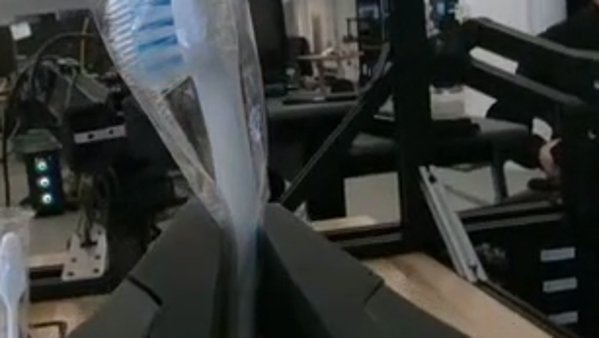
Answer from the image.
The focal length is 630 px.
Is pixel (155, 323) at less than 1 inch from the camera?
no
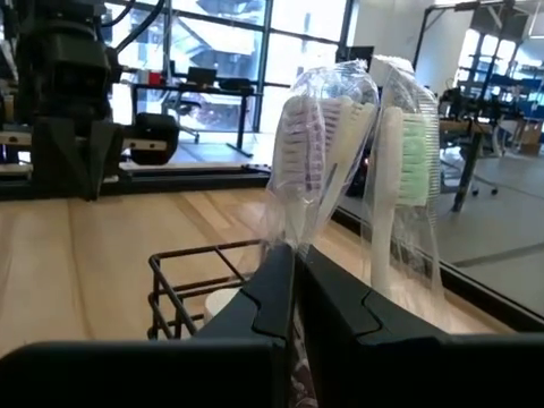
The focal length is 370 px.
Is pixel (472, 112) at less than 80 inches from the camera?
no
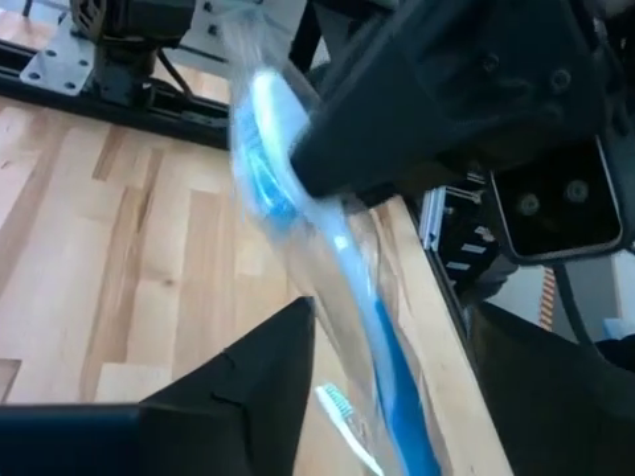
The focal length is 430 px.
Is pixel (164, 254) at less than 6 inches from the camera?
no
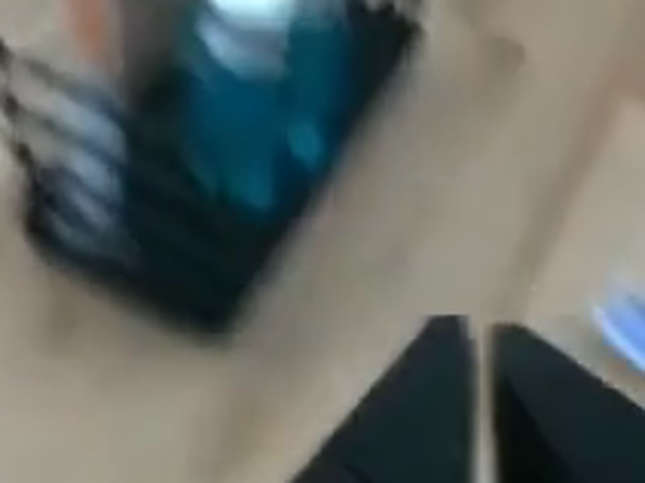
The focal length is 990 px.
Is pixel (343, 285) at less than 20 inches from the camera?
yes
